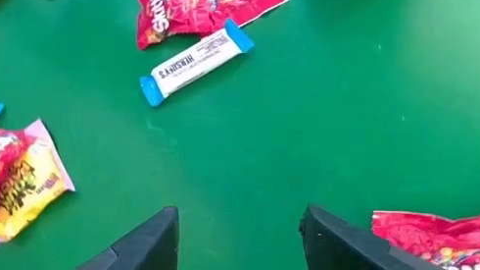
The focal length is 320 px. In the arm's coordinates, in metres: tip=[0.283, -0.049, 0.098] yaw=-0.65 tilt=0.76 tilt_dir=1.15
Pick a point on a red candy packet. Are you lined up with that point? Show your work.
Red candy packet: at (473, 245)
Where the gripper would land if lowered straight down: (266, 254)
Error right in the image ~ 0.116 m
Error up in the image ~ 0.001 m
Image right, in the arm's axes = (cos(yaw), sin(yaw)) = (cos(-0.65), sin(-0.65)) = (0.796, -0.605)
Image up, in the arm's axes = (-sin(yaw), cos(yaw)) = (0.605, 0.796)
Move = error right * image right + error up * image up = 0.116 * (0.796, -0.605) + 0.001 * (0.605, 0.796) = (0.093, -0.069) m
Goal = tip + move = (0.283, -0.049) + (0.093, -0.069) = (0.376, -0.118) m
Distance to move = sqrt(0.093**2 + (-0.069)**2) = 0.116 m
Lined up (within 0.02 m)? 0.116 >= 0.02, so no
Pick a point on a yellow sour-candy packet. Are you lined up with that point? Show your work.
Yellow sour-candy packet: at (37, 182)
Where the gripper would land if lowered straight down: (266, 254)
Error right in the image ~ -0.168 m
Error up in the image ~ 0.054 m
Image right, in the arm's axes = (cos(yaw), sin(yaw)) = (cos(-0.65), sin(-0.65)) = (0.796, -0.605)
Image up, in the arm's axes = (-sin(yaw), cos(yaw)) = (0.605, 0.796)
Move = error right * image right + error up * image up = -0.168 * (0.796, -0.605) + 0.054 * (0.605, 0.796) = (-0.101, 0.145) m
Goal = tip + move = (0.283, -0.049) + (-0.101, 0.145) = (0.182, 0.096) m
Distance to move = sqrt((-0.101)**2 + 0.145**2) = 0.177 m
Lined up (within 0.02 m)? 0.177 >= 0.02, so no
